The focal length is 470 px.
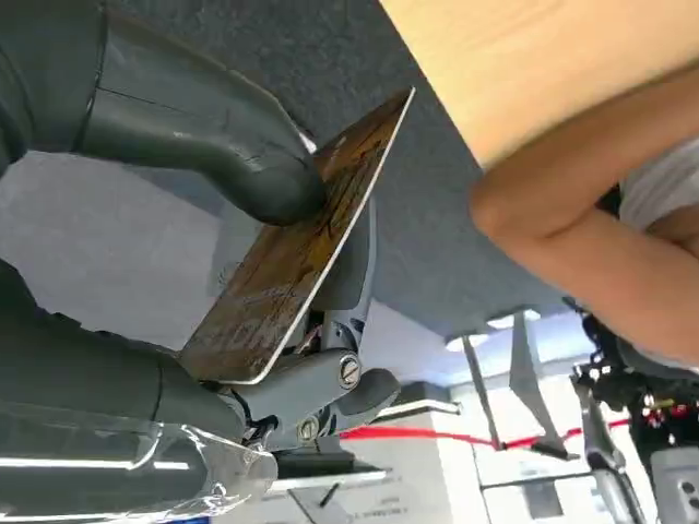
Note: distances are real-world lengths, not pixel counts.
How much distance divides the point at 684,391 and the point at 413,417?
333.2 cm

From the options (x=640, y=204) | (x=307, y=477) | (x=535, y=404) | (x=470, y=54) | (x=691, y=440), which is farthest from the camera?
(x=535, y=404)

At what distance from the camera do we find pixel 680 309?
1.702 ft

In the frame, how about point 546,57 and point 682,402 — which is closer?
point 546,57

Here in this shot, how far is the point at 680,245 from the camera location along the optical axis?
1.885 ft

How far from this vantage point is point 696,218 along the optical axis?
579 mm

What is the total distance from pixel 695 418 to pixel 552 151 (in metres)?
1.39

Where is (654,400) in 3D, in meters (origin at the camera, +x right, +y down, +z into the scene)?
(0.949, 0.433, 1.557)

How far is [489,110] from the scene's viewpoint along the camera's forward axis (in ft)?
1.60

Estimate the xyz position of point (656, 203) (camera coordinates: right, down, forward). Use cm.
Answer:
(38.4, -7.4, 62.8)

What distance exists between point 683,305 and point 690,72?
0.759ft

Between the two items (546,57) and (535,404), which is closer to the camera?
(546,57)

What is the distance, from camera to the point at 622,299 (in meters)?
0.53

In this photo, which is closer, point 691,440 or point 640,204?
point 640,204

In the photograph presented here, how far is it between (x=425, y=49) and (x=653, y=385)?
5.166 feet

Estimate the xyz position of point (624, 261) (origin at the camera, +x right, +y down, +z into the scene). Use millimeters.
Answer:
(288, -1, 525)

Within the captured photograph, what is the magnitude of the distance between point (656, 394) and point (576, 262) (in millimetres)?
1313

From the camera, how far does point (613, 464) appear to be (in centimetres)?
163.7

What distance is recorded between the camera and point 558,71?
1.506ft

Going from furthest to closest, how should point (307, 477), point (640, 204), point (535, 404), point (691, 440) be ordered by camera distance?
1. point (535, 404)
2. point (691, 440)
3. point (307, 477)
4. point (640, 204)

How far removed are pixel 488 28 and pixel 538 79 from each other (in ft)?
0.29

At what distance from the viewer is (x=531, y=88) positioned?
0.47 m

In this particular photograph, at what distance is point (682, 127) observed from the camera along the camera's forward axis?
1.614ft
